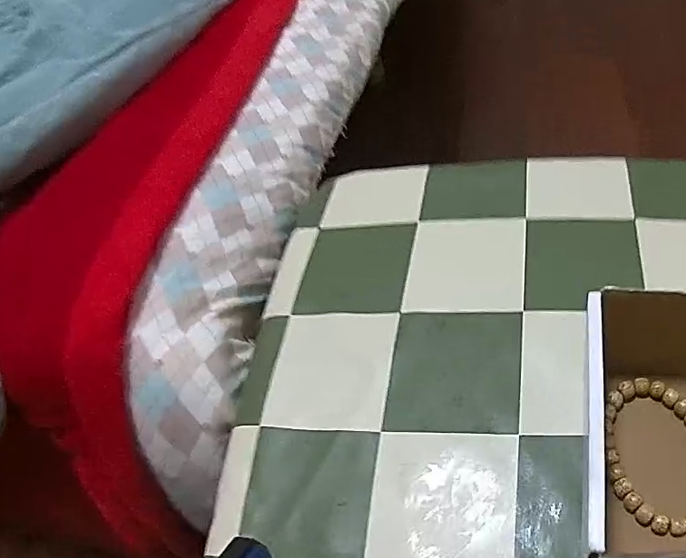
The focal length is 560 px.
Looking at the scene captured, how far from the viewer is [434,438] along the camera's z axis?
0.28 metres

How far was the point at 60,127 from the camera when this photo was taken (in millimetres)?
513

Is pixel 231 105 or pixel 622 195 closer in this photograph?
pixel 622 195

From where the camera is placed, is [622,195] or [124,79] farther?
[124,79]

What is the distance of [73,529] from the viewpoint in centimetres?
51.0

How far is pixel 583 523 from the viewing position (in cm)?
20.8

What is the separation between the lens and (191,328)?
37.6 centimetres

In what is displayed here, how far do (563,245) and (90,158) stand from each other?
444 mm

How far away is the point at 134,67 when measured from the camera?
0.57 m

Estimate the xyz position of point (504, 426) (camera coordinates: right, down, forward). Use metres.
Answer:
(0.081, 0.076, 0.269)

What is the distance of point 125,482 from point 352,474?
205 mm

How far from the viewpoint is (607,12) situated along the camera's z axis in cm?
142.4

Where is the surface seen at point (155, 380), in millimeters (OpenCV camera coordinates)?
(-128, 61, 356)

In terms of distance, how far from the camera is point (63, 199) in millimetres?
472

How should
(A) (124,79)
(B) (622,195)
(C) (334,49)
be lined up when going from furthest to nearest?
(C) (334,49), (A) (124,79), (B) (622,195)

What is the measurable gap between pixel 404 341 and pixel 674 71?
1.26 metres

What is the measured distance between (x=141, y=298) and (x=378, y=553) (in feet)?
0.78

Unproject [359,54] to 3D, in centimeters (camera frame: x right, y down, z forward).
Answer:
(0.6, -27.7, 65.4)

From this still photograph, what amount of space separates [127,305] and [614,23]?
1.55 metres

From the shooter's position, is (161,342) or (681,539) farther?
(161,342)

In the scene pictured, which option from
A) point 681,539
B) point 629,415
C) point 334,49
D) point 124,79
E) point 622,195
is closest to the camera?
point 681,539

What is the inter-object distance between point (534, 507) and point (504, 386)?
0.07 metres

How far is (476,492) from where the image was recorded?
25.1cm
